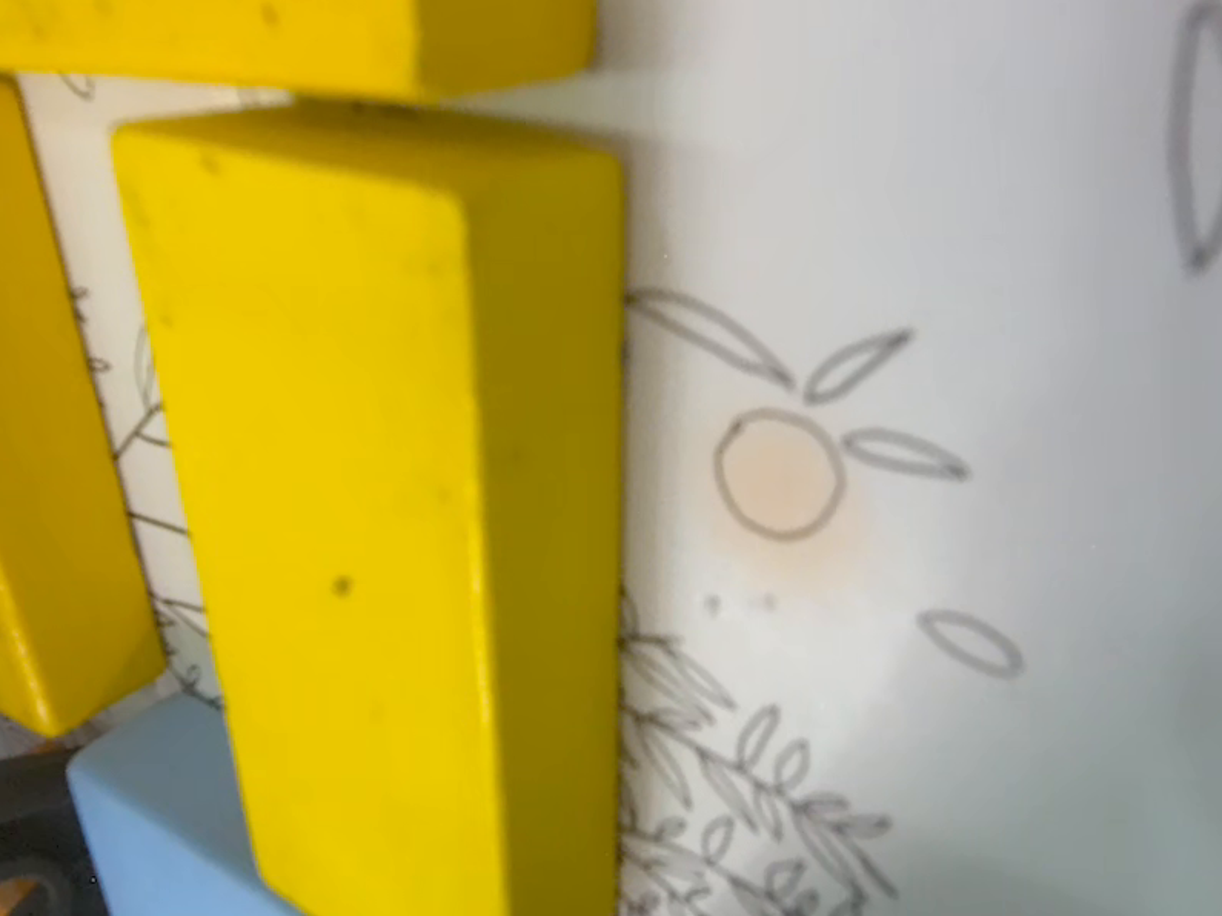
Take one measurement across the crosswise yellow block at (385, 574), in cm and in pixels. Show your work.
Physical size ≈ 3.0 cm
Opposite edges: (202, 574), (617, 574)
Size in pixels = 617 − 202 = 415 px
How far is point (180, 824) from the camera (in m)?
0.099
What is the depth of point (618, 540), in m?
0.069
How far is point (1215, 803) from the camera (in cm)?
5.5
